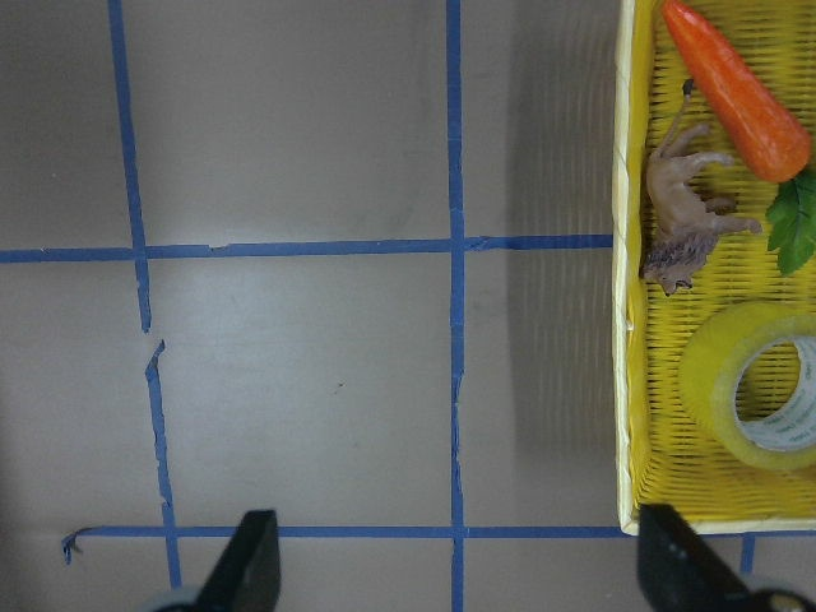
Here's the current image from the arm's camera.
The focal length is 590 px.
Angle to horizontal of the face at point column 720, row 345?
84 degrees
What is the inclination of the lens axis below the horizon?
78 degrees
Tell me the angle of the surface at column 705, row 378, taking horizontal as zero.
82 degrees
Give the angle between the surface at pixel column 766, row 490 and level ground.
80 degrees
